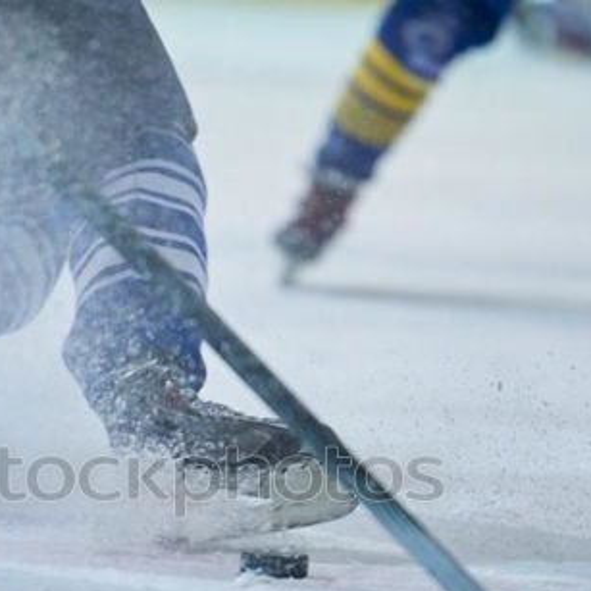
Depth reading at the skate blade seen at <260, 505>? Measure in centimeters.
364 cm

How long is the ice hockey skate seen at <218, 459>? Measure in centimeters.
30 cm

